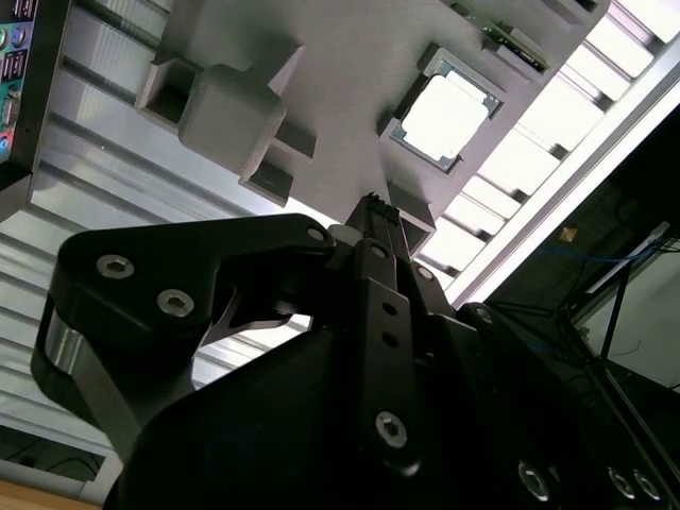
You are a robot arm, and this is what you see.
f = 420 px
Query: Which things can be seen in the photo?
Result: Black gripper, grey fixture, square chip, green circuit stick, computer ports, ridged metal surface
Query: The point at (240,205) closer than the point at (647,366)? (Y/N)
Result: Y
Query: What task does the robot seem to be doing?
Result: It seems to be handling computer parts, perhaps to assemble a computer.
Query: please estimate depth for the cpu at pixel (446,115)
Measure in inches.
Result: ~10.2 inches
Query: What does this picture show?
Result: A black robotic gripper is held over a grey fixture holding computer parts, including a shiny square chip, on a ridged metal surface.
